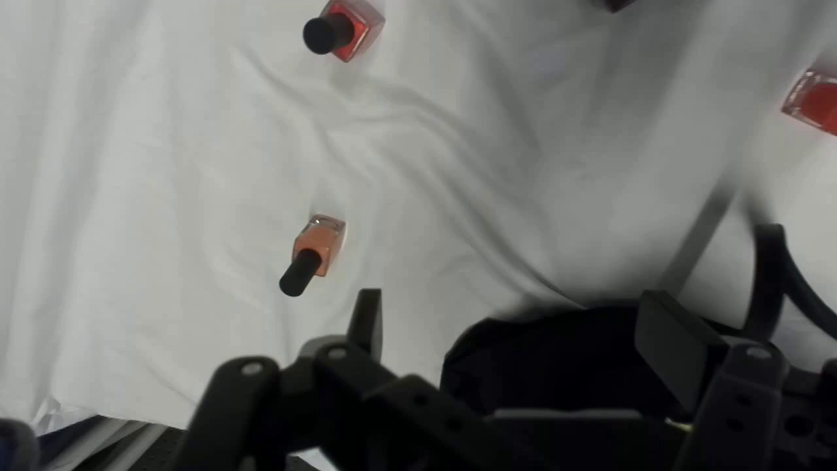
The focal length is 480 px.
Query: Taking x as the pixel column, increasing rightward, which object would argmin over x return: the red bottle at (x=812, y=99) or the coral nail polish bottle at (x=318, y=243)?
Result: The coral nail polish bottle
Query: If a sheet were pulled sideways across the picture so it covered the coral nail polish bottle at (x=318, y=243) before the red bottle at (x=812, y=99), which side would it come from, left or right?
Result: Left
